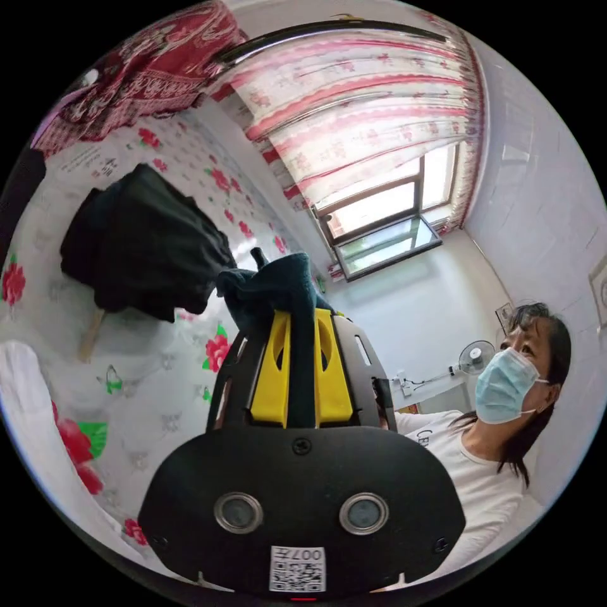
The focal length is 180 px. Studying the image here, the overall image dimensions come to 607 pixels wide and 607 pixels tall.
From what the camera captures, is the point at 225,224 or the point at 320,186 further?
the point at 320,186

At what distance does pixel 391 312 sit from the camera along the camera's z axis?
2556mm

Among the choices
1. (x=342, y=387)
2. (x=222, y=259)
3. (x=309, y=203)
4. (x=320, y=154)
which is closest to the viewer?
(x=342, y=387)

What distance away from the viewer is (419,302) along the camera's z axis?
242.2 cm

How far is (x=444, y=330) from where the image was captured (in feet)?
7.052

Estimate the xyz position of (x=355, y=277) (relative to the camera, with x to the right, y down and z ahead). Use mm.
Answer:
(722, -461, 2514)

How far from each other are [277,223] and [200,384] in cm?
184.7

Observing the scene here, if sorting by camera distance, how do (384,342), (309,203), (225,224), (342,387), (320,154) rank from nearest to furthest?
(342,387) → (225,224) → (320,154) → (309,203) → (384,342)

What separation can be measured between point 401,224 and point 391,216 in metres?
0.218

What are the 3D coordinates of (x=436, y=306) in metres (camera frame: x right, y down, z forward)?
(2.006, -0.038, 2.290)

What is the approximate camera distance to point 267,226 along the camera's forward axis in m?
1.538

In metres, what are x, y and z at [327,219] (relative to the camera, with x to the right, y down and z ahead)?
(0.308, -1.267, 2.343)

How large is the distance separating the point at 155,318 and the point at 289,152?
1771 mm

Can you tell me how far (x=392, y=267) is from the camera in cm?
275.2

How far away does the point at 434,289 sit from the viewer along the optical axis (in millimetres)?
2367

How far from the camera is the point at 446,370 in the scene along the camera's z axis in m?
1.988

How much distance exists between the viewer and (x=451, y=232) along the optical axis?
2416mm

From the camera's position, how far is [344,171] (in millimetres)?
1558

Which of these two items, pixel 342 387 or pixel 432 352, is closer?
pixel 342 387

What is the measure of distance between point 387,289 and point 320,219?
151.2 cm

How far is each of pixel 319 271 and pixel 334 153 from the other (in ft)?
5.816

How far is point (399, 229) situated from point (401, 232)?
0.071 meters
